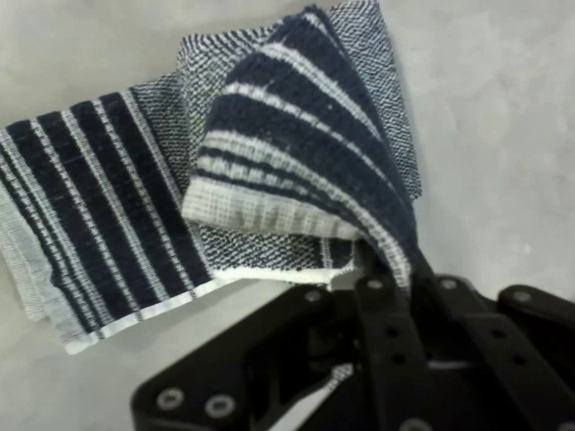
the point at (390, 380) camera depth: 8.1 centimetres
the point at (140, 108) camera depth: 29.3 centimetres
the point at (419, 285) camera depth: 13.3 centimetres
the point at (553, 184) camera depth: 41.9 centimetres
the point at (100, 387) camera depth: 33.5 centimetres
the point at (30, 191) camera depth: 28.3 centimetres
